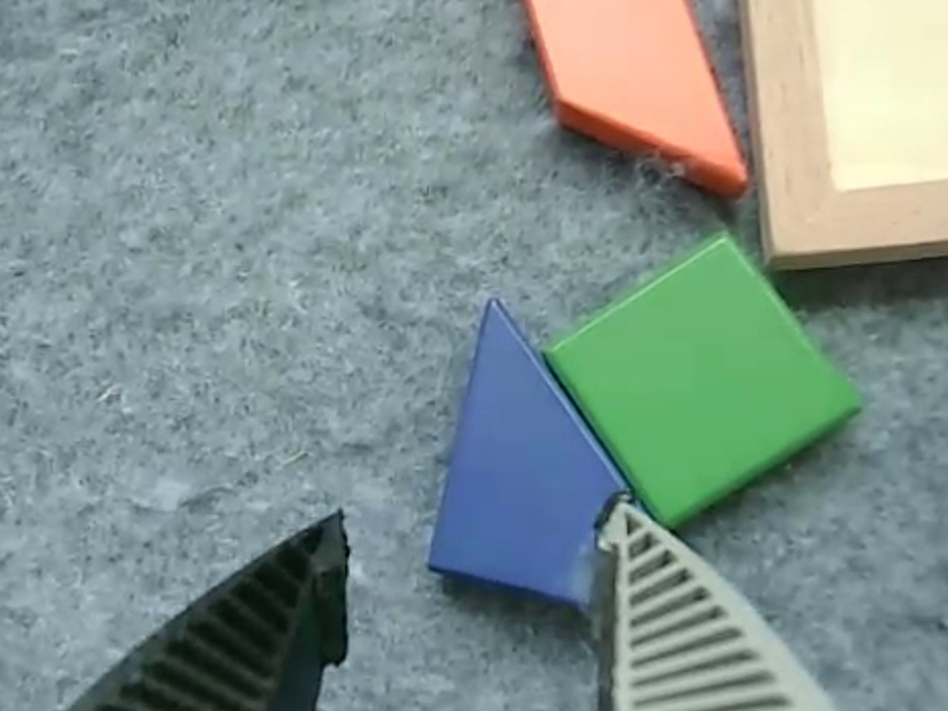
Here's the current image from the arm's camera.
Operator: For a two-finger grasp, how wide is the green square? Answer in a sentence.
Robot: The green square measures 34 mm across.
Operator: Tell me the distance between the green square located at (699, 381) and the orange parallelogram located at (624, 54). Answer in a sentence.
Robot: The actual distance between the green square located at (699, 381) and the orange parallelogram located at (624, 54) is close to 57 mm.
